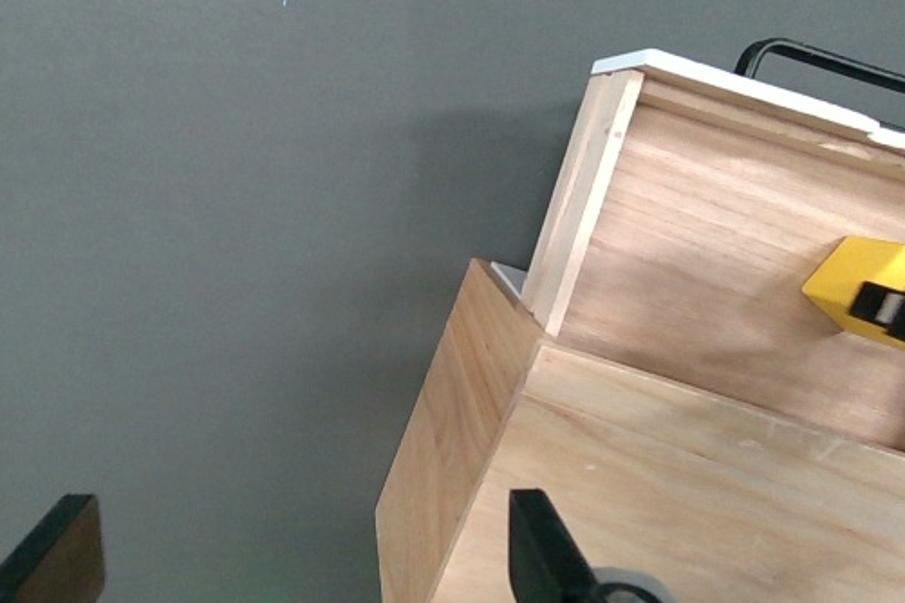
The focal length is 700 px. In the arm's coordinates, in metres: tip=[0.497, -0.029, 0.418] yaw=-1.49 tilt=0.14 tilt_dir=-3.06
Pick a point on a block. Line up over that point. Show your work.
Block: pixel (855, 284)
Spot straight below the gripper: (338, 229)
Error right in the picture ≈ 0.323 m
Error up in the picture ≈ -0.016 m
Picture right, in the arm's axes = (cos(yaw), sin(yaw)) = (cos(-1.49), sin(-1.49)) = (0.081, -0.997)
Picture up, in the arm's axes = (-sin(yaw), cos(yaw)) = (0.997, 0.081)
Move = error right * picture right + error up * picture up = 0.323 * (0.081, -0.997) + (-0.016) * (0.997, 0.081) = (0.010, -0.323) m
Goal = tip + move = (0.497, -0.029) + (0.010, -0.323) = (0.507, -0.352) m
Distance to move = sqrt(0.010^2 + (-0.323)^2) = 0.323 m
Lined up before moving (within 0.02 m)? 0.323 >= 0.02, so no
